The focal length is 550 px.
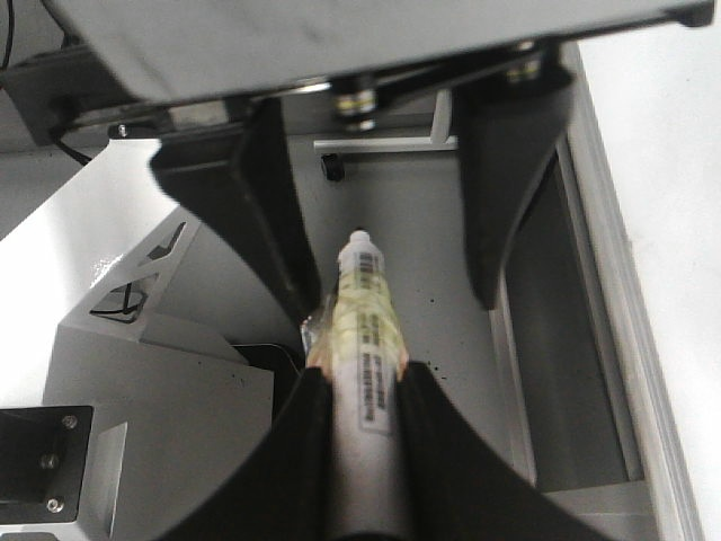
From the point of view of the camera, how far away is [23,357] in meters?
0.486

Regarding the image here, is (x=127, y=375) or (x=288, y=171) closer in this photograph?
(x=288, y=171)

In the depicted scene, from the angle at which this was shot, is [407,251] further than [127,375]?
Yes

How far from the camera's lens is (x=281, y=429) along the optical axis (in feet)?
0.287

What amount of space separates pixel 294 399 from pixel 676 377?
24.5 centimetres

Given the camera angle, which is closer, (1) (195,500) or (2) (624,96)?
(2) (624,96)

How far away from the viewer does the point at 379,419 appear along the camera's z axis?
9.5cm

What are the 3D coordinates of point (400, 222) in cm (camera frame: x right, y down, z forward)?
(8.0, -8.2, 124.4)

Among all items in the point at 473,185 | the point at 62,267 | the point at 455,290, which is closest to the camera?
the point at 473,185

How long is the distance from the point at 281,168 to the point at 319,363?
0.056 metres

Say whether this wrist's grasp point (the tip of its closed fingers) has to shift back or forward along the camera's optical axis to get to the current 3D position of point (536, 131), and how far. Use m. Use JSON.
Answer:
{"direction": "forward", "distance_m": 0.021}

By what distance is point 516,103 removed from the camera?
0.132 metres

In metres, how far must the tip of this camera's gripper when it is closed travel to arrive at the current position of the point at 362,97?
0.067

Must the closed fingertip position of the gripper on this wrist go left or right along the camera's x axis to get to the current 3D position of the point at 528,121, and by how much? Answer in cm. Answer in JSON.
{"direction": "right", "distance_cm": 3.9}

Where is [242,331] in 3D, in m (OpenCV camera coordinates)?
(-0.259, 0.155, 1.169)

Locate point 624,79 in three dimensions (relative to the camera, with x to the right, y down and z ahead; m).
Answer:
(0.158, -0.109, 0.339)

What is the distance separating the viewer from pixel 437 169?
1.290 metres

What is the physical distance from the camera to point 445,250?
47.44 inches

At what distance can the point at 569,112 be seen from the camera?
0.135m

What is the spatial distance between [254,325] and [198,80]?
111.4 centimetres

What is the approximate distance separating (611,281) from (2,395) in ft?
1.600

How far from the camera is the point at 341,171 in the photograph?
1.308 m

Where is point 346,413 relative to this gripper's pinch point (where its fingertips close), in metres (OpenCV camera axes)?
(-0.004, -0.005, -0.021)

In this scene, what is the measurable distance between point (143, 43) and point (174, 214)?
1.355ft

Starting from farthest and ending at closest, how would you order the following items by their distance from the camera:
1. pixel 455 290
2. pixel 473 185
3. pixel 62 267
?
pixel 455 290, pixel 62 267, pixel 473 185

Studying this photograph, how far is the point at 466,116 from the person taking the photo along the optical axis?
5.46 inches

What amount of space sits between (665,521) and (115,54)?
293 mm
